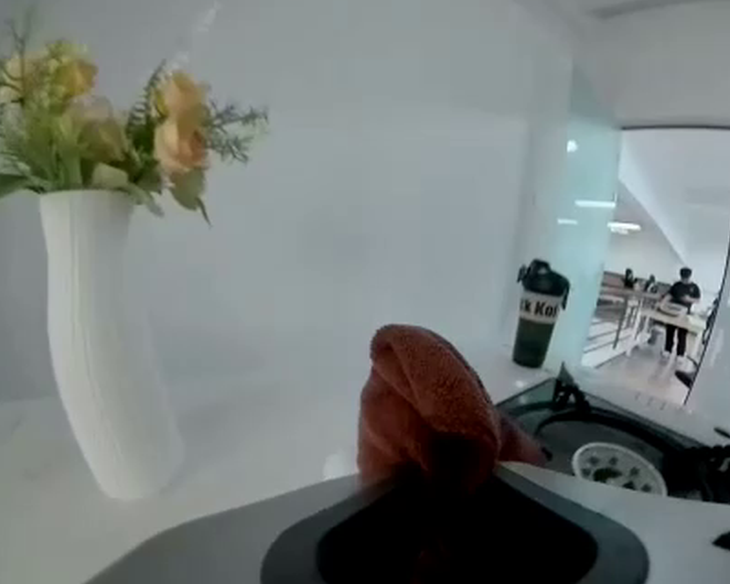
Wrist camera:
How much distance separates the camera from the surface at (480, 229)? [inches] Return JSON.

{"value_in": 43.8}

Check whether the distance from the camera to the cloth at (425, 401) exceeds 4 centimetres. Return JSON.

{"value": true}

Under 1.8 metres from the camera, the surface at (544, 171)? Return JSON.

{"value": true}

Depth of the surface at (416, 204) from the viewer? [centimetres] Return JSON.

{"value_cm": 98.2}

